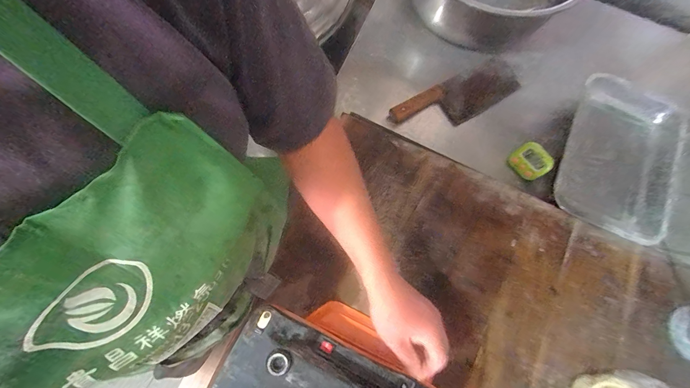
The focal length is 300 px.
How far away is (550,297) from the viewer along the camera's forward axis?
50.0 cm

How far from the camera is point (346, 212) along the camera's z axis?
0.367 meters

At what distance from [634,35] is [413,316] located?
2.916ft

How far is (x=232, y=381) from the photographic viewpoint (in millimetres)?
349

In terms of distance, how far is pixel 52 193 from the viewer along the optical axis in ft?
0.478

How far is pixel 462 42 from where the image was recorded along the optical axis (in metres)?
0.634

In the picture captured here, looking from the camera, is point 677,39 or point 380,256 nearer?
point 380,256

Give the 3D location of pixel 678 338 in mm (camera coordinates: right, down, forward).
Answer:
(546, 237, 493)

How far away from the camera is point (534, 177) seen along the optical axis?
0.562m

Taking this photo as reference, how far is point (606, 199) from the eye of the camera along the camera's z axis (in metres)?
0.575

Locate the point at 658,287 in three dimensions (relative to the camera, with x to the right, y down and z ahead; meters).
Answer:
(0.535, 0.159, 0.513)

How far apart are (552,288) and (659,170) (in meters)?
0.328

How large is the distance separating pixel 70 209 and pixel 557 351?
24.84 inches

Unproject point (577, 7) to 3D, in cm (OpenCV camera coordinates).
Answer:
(54.7, -43.9, 70.6)

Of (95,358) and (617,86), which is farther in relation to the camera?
(617,86)

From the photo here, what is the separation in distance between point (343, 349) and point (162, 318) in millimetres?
243

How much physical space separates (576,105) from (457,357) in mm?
553

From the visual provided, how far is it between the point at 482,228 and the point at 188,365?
48.4cm

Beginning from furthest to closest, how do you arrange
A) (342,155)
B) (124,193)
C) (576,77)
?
(576,77), (342,155), (124,193)

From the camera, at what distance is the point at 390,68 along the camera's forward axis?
63.7 cm

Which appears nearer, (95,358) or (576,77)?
(95,358)

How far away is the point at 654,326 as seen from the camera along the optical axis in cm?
49.8

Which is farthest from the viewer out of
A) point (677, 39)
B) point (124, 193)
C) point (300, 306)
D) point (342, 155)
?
point (677, 39)
